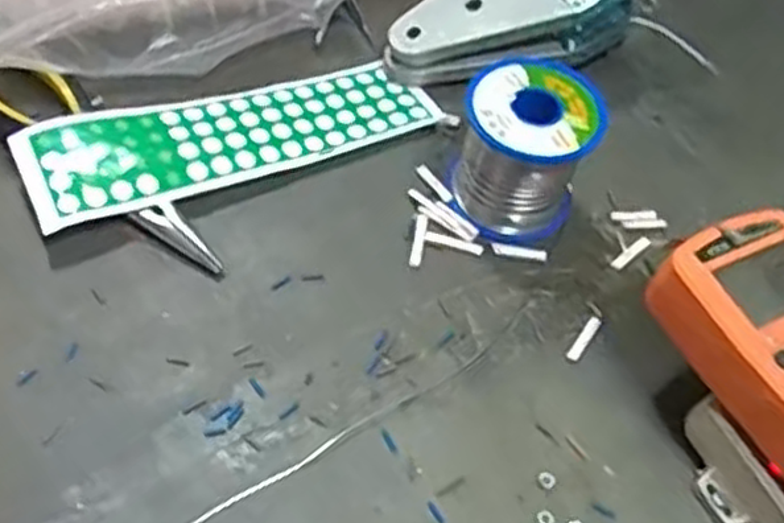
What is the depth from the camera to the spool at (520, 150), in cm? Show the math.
Opposite edges: (529, 59), (529, 241)
True size across the view ≈ 9.0 cm
Size in the image = 241 − 59 = 182 px
Focal length ≈ 860 px
Distance from the camera = focal length × true size / size in the image = 860 × 9.0 / 182 = 42.5 cm
